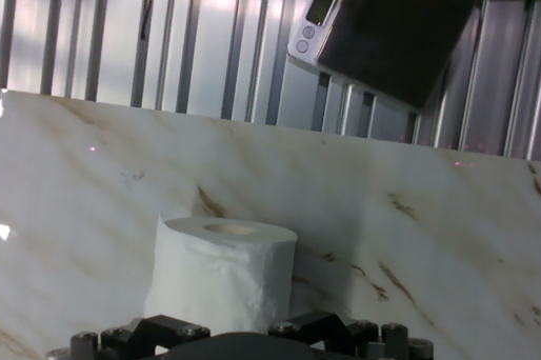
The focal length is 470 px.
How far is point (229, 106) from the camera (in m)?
0.415
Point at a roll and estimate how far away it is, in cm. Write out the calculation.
Position in the image: (224, 258)
Edge pixels: (154, 268), (291, 285)
Apparent span = √((291 − 154)² + (285 − 268)²) = 138 px
True span ≈ 10.4 cm
Distance from the camera = focal length × true span / apparent span = 470 × 10.4 / 138 = 35.4 cm
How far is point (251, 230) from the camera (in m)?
0.386
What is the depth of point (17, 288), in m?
0.431
